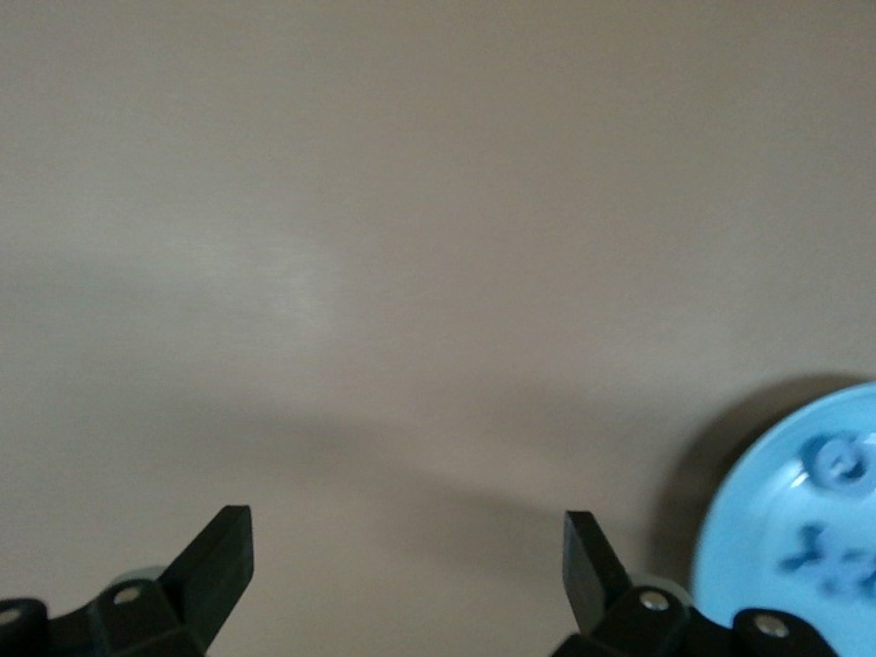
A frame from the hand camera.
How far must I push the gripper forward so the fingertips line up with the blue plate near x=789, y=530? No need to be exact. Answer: Roughly 9 cm.
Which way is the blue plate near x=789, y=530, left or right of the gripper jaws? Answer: Hmm, right.
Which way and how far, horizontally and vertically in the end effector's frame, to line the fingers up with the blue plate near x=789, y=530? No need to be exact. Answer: Move the gripper 18 cm to the right and 4 cm down.
